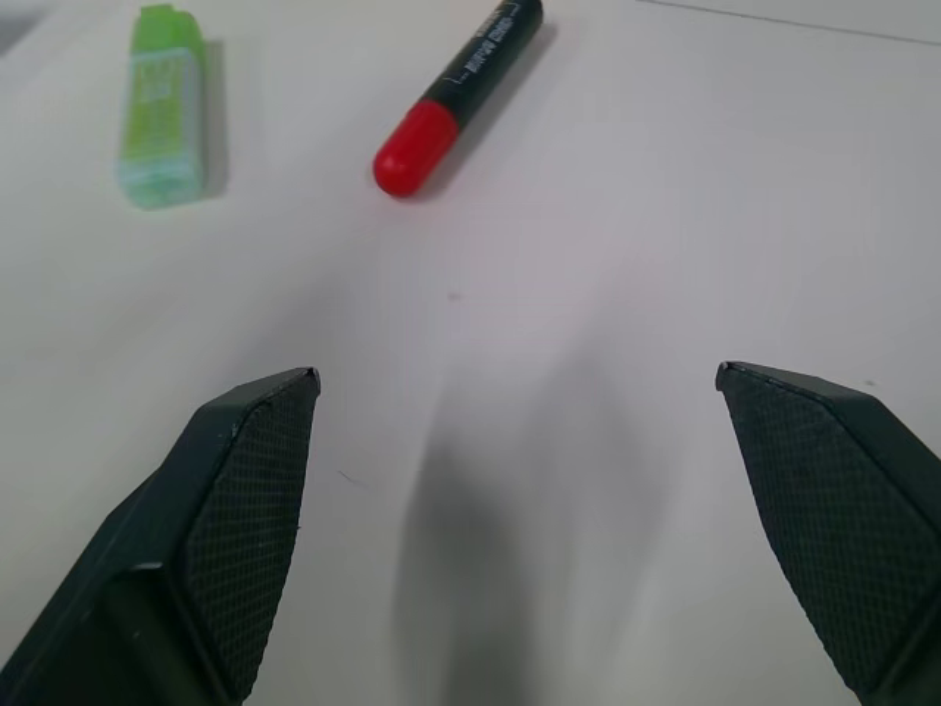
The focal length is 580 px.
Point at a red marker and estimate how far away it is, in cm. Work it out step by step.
Location: (422, 138)
Endpoints: (438, 77), (478, 107)
Apparent size = √((478 − 438)² + (107 − 77)²) = 50 px
Actual size ≈ 1.7 cm
Depth = focal length × actual size / apparent size = 580 × 1.7 / 50 = 19.7 cm
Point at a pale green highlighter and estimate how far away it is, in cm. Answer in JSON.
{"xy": [162, 162], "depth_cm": 19.5}
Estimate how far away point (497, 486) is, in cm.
13.6
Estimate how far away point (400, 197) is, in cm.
18.7
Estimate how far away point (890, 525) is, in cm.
6.3
